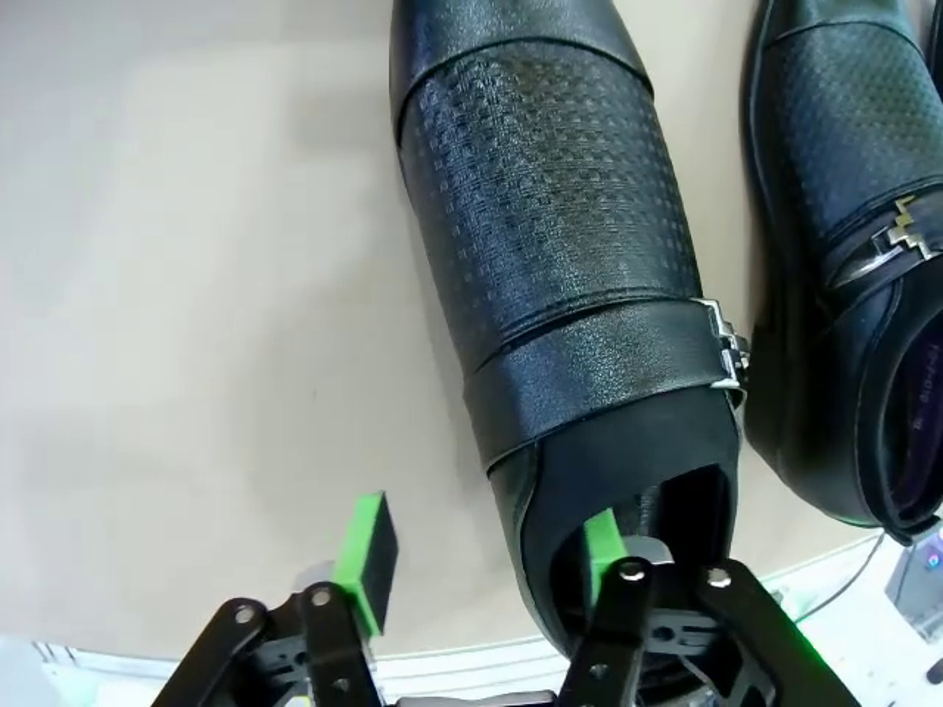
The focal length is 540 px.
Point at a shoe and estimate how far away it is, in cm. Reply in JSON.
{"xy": [600, 367], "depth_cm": 11.5}
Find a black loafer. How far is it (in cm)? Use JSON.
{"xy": [843, 117], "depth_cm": 14.7}
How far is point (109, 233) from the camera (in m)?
0.156
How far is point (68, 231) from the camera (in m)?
0.152
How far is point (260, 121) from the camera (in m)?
0.155
